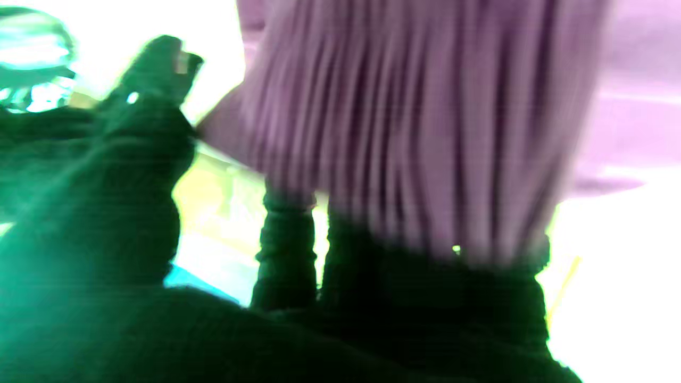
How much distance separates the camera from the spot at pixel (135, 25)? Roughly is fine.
Around 10 inches.
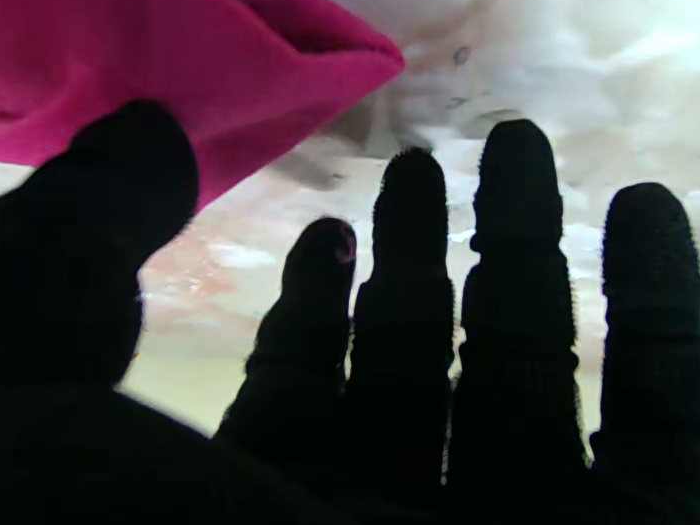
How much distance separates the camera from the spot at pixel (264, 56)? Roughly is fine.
Around 4 inches.
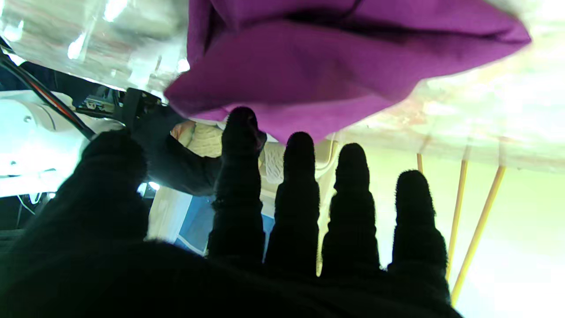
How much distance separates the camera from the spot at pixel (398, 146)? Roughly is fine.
Around 21 inches.
